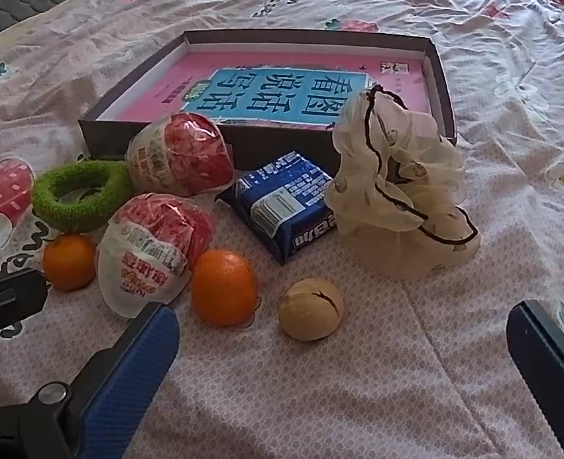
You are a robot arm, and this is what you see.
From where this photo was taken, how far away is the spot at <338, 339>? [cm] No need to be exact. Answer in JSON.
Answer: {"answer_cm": 20}
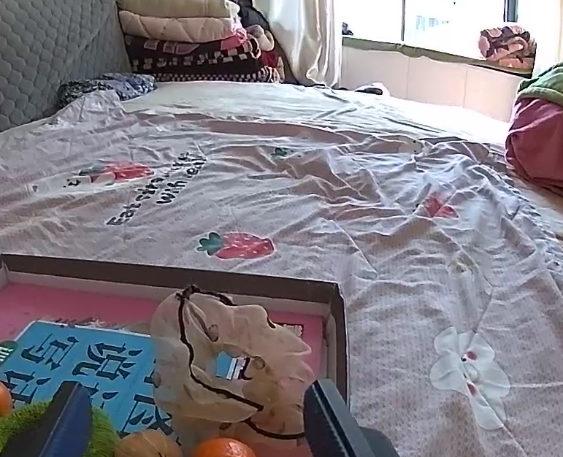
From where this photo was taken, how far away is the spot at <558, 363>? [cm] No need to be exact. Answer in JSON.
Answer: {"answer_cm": 30}
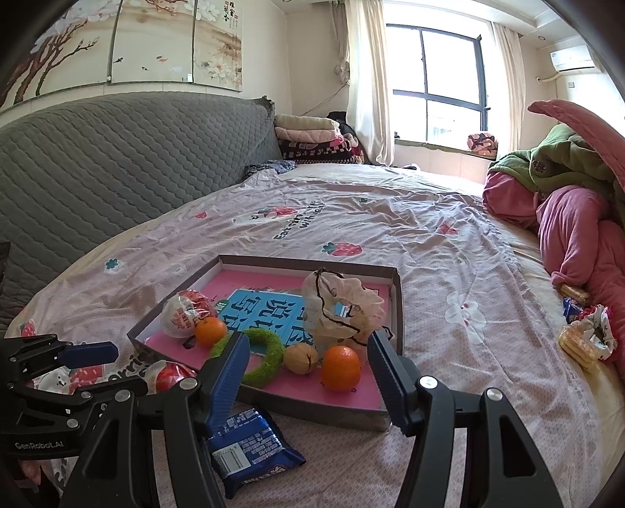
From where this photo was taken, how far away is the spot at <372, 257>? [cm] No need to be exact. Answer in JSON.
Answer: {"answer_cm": 43}
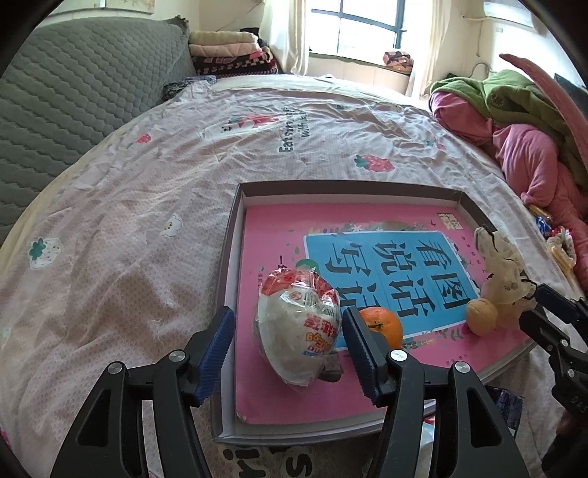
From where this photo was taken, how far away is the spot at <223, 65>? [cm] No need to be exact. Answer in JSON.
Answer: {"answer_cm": 117}
